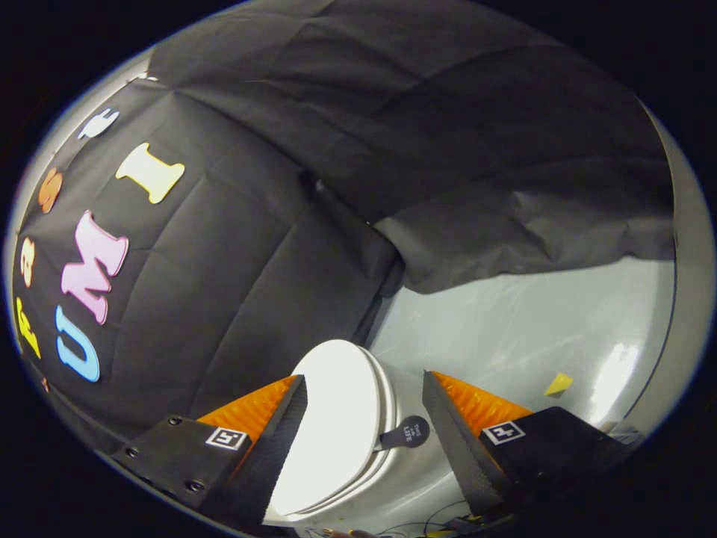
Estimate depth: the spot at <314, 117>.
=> 55.3cm.
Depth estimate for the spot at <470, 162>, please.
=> 48.1cm.
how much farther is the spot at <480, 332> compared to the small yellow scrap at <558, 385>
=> 26.2cm.
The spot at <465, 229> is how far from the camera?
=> 67.8cm.
